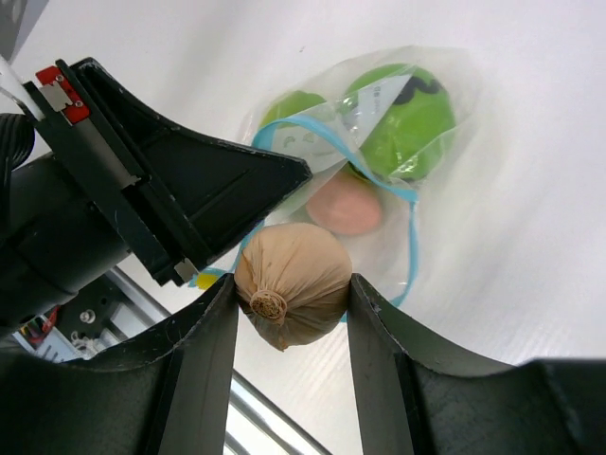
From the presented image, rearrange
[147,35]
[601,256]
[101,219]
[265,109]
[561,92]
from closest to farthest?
[101,219], [601,256], [561,92], [265,109], [147,35]

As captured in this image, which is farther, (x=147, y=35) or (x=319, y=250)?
(x=147, y=35)

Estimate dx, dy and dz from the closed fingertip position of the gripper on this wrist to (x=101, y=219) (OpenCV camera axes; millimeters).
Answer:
(-81, -25, 7)

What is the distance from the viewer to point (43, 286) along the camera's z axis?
152 millimetres

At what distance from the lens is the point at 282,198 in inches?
8.27

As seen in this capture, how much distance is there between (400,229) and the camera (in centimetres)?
29.8

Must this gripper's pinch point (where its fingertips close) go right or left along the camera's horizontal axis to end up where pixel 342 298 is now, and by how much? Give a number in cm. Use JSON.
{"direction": "right", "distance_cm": 1.8}

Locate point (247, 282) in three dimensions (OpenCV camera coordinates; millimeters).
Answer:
(-20, 18, 131)

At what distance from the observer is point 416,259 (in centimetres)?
28.8

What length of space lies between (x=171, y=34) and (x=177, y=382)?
42.5 cm

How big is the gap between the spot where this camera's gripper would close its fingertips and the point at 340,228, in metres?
0.15

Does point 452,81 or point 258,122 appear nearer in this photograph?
point 452,81

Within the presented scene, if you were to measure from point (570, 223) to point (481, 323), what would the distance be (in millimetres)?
96

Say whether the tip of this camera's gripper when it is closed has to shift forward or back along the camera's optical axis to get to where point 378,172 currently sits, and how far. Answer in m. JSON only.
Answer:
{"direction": "forward", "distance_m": 0.099}

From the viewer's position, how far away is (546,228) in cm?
26.7

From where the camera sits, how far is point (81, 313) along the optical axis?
1.194 ft

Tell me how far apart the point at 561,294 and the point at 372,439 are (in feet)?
0.75

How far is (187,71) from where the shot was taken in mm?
384

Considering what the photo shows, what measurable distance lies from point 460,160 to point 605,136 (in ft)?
0.32

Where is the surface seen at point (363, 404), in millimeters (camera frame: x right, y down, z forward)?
(18, 53, 112)

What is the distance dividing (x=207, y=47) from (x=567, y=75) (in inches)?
12.77

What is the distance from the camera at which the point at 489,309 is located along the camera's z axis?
0.27 meters

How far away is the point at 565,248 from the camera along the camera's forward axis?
0.26m

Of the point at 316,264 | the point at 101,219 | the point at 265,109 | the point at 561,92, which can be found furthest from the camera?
the point at 265,109

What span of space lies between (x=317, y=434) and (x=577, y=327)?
0.20 m

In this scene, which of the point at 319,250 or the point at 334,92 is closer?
the point at 319,250

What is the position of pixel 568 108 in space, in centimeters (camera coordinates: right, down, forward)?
(19.9, -9.2, 27.5)
